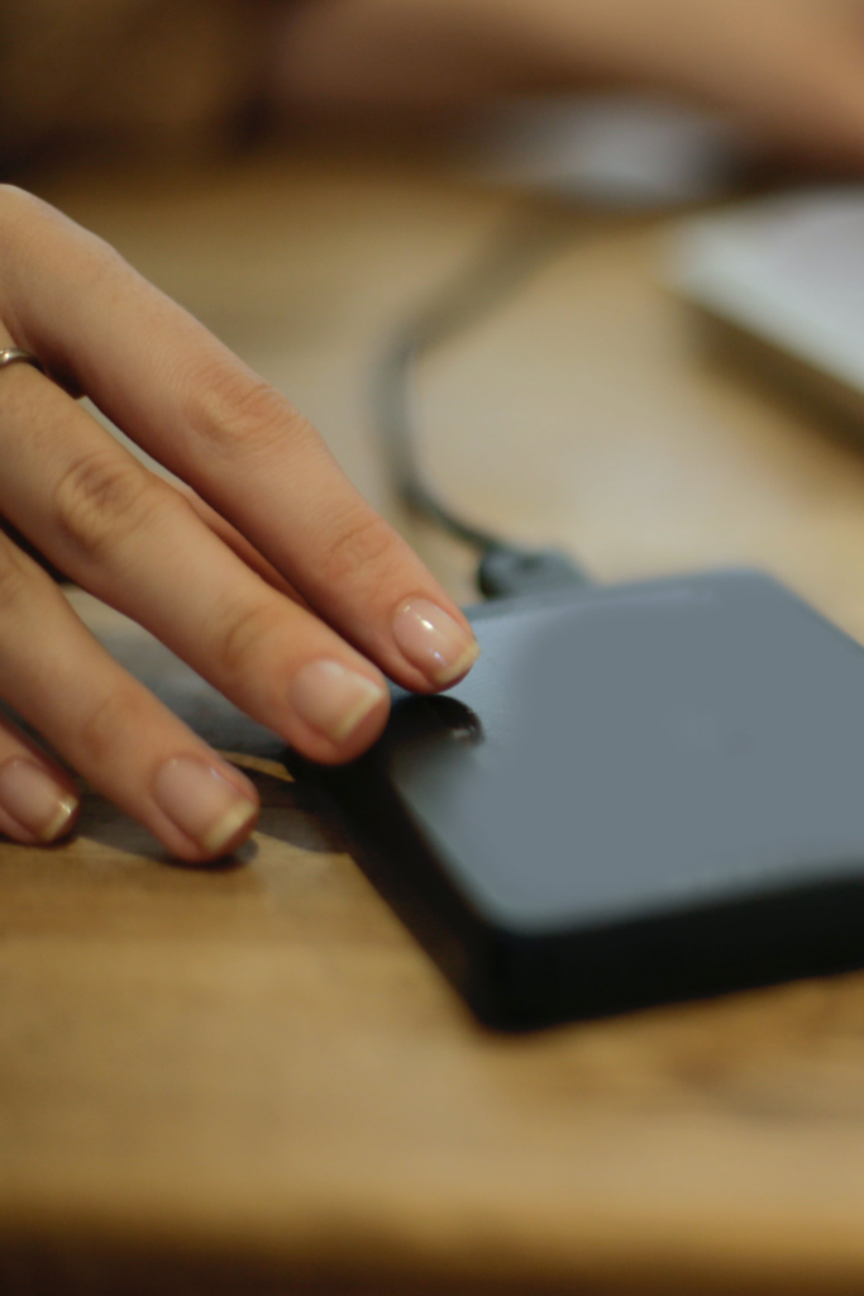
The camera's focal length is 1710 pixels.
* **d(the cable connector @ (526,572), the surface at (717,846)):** 8.6 cm.
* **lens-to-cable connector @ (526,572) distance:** 27.7 cm.
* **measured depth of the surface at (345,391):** 36.1 cm.
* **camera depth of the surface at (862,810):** 20.5 cm.
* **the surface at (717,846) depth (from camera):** 20.0 cm.
